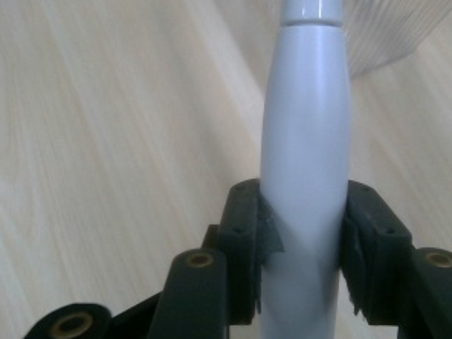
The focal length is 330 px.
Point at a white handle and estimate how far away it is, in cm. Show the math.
Position in the image: (304, 176)
Opposite edges: (260, 181), (347, 185)
Span in pixels = √((347 − 260)² + (185 − 181)²) = 87 px
Physical span ≈ 2.4 cm
Depth = focal length × physical span / span in pixels = 330 × 2.4 / 87 = 9.1 cm
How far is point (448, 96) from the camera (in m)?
0.209
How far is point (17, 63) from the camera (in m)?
0.191
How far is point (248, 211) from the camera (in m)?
0.084
